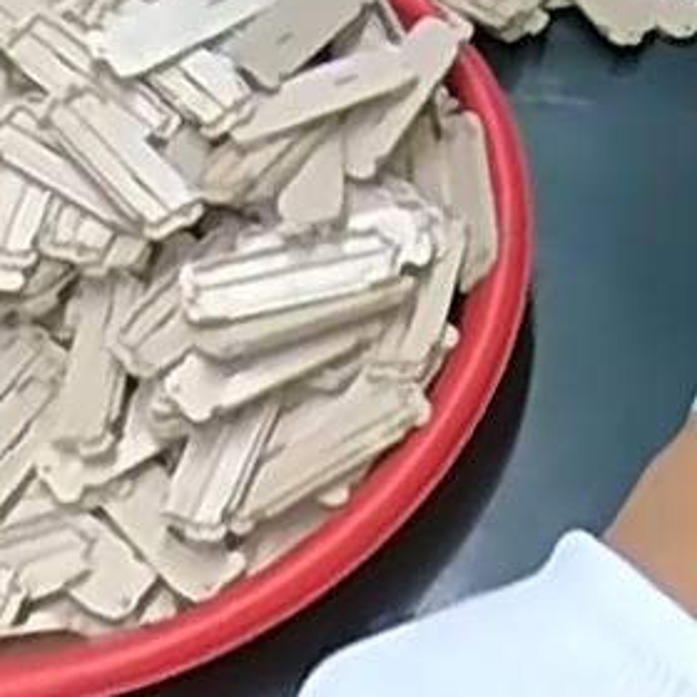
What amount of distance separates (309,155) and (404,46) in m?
0.052

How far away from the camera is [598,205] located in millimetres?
499

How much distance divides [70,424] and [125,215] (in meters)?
0.059

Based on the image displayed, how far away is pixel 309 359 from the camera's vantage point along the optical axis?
0.431 metres

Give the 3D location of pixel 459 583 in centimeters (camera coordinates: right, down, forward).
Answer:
(2.9, 6.2, 43.0)

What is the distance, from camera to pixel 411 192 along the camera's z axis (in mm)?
460

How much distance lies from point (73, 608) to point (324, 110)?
0.509ft

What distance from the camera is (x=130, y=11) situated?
46.8 centimetres

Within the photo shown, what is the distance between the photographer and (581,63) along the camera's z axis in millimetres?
523

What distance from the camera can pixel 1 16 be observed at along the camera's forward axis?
1.550 ft

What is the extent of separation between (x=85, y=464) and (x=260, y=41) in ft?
0.443

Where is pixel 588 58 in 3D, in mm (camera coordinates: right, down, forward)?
(79, -95, 523)

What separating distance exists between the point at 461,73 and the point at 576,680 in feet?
0.879

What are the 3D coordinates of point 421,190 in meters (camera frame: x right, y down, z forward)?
(0.022, -0.047, 0.471)

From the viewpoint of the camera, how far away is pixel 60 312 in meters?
0.450

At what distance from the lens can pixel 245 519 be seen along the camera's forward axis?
413mm

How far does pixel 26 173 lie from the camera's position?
17.68 inches

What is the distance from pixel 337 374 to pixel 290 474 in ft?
0.107
